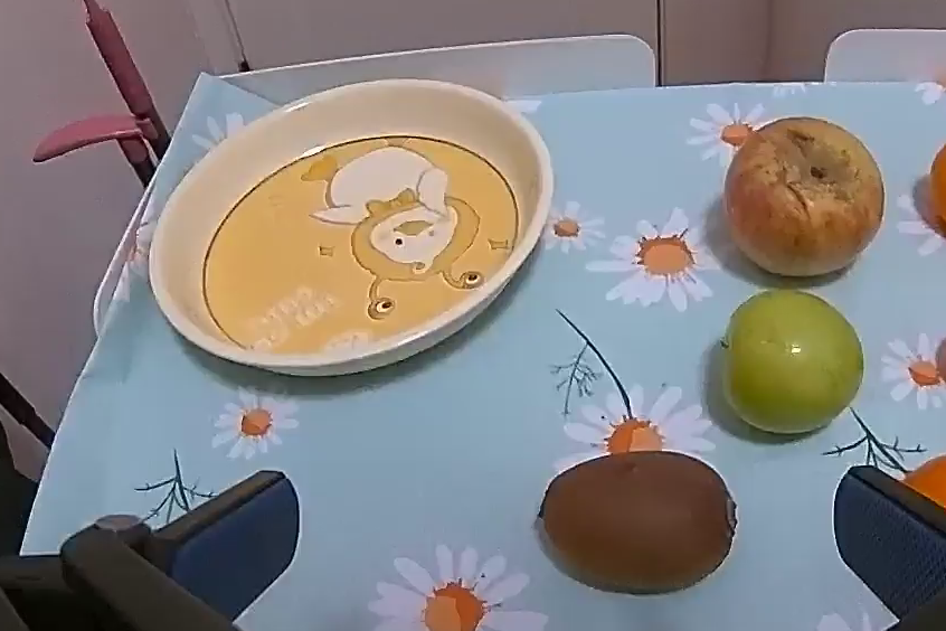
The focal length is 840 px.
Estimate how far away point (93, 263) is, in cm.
104.3
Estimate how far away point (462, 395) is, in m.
0.348
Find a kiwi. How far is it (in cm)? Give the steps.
Position in the image: (635, 519)
Edges: (540, 522), (735, 522)
Apparent size = 735 - 540 = 195 px
Real size ≈ 6.6 cm
Distance from the camera = focal length · real size / apparent size = 840 · 6.6 / 195 = 28.4 cm
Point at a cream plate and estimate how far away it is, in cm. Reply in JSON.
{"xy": [356, 226], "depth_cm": 41.4}
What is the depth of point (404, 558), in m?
0.298
